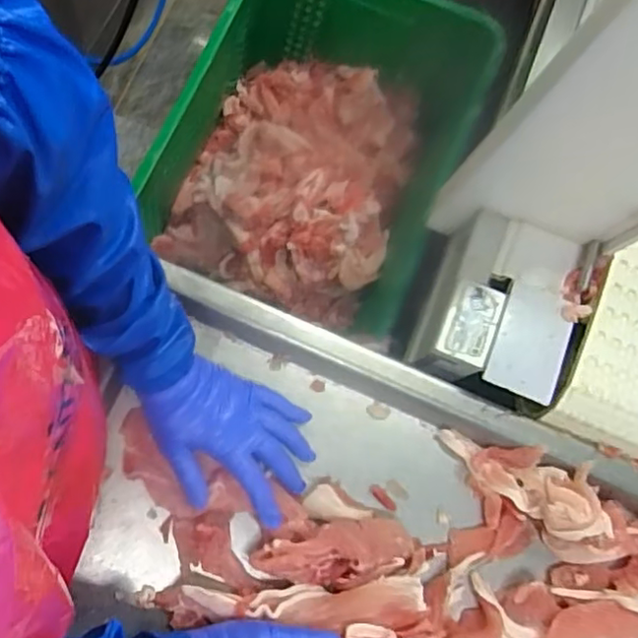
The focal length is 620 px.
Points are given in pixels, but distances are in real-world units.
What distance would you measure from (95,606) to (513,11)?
1327 mm

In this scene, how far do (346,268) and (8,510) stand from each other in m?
0.680

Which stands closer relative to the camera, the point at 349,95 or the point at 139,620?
the point at 139,620

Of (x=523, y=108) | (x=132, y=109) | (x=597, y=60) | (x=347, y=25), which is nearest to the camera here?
(x=597, y=60)

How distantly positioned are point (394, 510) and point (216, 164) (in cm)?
54.1

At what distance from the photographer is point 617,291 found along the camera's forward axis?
0.667 meters

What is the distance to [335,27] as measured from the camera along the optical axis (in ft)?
3.121

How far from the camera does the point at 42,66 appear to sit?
299mm

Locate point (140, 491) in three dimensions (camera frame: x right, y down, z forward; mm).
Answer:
(-174, 167, 571)

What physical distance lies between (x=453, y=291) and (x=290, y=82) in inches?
20.79

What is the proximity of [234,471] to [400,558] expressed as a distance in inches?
6.83

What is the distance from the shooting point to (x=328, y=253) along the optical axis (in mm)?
839

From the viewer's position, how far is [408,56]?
962mm

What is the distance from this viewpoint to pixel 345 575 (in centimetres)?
57.4

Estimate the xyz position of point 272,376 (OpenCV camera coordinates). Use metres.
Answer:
(-0.053, 0.059, 0.631)

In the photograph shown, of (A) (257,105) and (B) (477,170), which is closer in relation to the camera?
(B) (477,170)

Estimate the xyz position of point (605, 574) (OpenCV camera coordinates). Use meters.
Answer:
(0.258, 0.242, 0.649)

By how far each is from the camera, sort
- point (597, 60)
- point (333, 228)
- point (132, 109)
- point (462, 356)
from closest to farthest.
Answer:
1. point (597, 60)
2. point (462, 356)
3. point (333, 228)
4. point (132, 109)

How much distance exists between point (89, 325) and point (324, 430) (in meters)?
0.267

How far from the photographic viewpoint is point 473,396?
25.74 inches

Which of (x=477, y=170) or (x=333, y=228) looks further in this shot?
(x=333, y=228)

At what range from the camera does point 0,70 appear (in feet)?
0.890

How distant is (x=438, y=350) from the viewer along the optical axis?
24.35 inches
